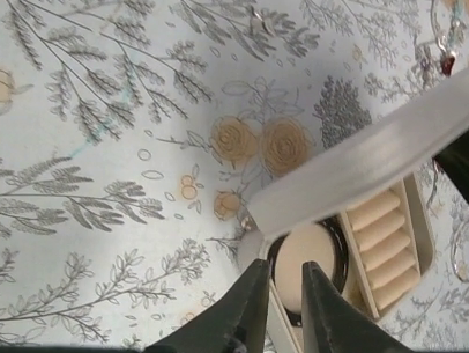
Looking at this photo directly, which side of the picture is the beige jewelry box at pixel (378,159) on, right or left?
right
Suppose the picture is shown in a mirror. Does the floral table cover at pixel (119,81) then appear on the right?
yes
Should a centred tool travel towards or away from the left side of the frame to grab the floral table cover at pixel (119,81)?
towards
